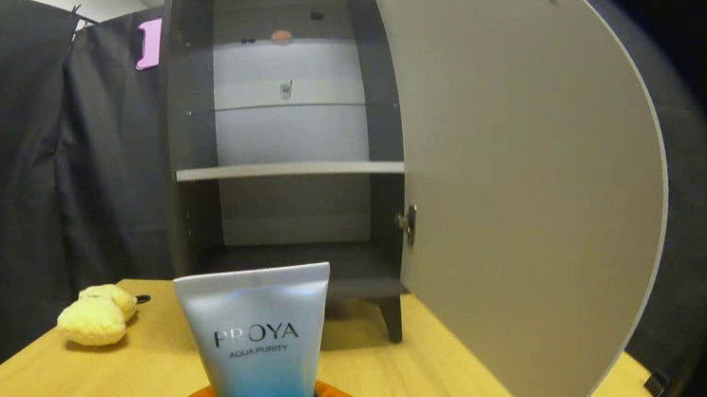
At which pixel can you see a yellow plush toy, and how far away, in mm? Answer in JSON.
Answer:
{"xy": [96, 316], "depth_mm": 350}

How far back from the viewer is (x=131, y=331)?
41.8cm

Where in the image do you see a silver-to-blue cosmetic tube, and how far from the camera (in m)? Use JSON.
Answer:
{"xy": [261, 351], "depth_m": 0.084}

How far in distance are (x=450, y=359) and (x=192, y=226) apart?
46.7cm

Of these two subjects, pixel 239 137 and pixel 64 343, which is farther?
pixel 239 137

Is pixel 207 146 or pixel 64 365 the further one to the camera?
pixel 207 146

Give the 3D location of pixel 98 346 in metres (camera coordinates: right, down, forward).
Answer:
(-0.431, 0.284, 0.343)

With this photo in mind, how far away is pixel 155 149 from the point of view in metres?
0.850

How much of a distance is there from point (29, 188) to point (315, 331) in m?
1.061

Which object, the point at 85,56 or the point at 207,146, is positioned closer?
the point at 207,146

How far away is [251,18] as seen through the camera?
2.139 feet

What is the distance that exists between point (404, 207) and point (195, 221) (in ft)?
1.137

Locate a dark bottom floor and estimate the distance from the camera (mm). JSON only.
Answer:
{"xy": [313, 253], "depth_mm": 591}

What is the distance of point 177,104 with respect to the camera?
0.403 meters

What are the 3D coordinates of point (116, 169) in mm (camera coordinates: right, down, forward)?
(-733, -143, 783)

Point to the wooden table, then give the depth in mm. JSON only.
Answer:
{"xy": [84, 389], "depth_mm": 222}

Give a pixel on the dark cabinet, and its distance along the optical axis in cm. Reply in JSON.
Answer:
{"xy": [283, 114], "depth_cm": 68.1}

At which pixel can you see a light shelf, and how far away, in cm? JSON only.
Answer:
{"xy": [287, 171], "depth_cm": 39.9}

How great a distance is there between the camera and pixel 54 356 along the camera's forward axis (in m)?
0.268

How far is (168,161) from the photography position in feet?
1.214

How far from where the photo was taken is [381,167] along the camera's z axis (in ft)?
1.520

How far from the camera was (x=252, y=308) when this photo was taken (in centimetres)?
8.4

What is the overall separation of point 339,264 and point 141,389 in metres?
0.400
